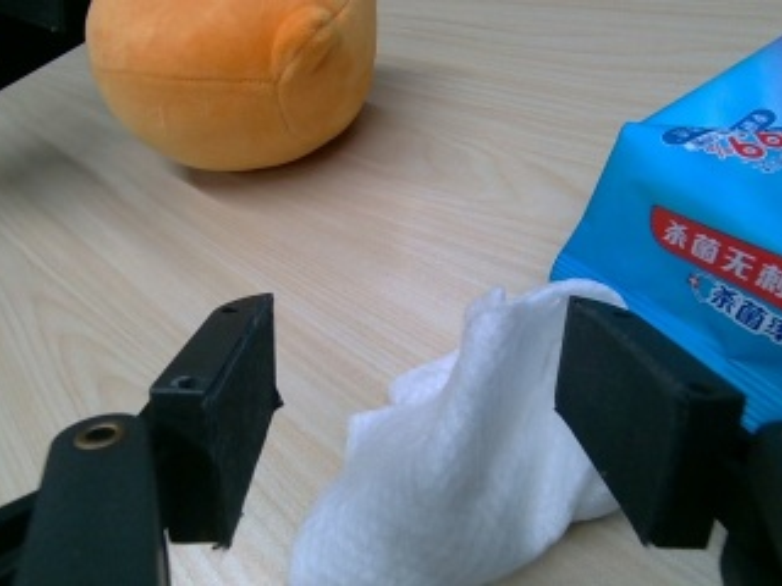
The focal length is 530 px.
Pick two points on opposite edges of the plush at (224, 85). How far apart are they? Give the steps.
Actual size ≈ 12.6 cm
Endpoints: (98, 85), (370, 85)
Size in pixels = 370 - 98 = 272 px
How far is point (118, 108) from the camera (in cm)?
25.0
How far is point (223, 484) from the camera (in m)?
0.07
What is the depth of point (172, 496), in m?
0.07
